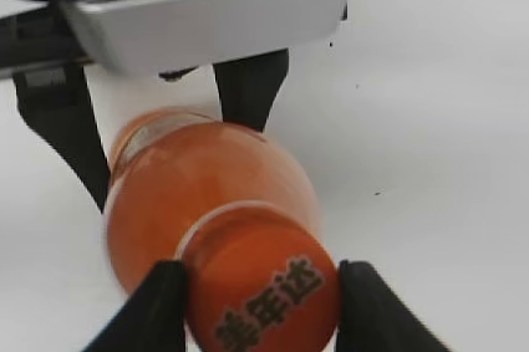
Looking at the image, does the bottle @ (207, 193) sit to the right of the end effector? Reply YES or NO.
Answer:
NO
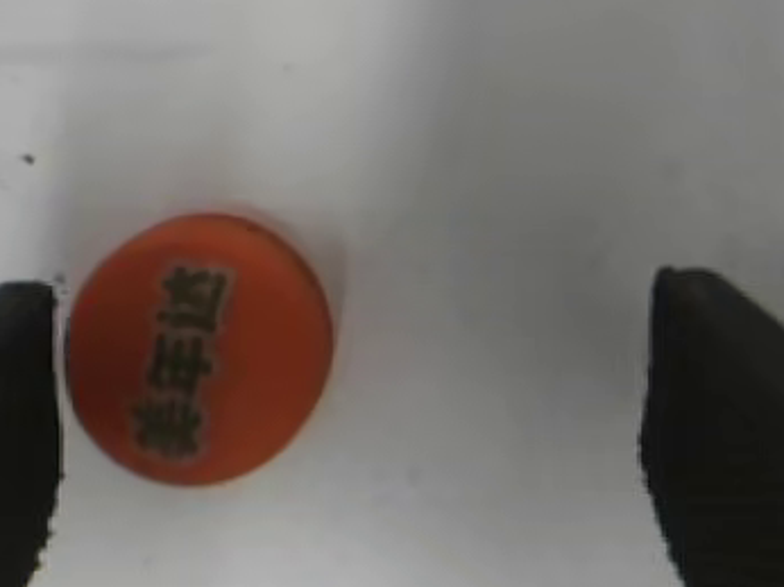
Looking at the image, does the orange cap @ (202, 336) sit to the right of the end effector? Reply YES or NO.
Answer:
NO
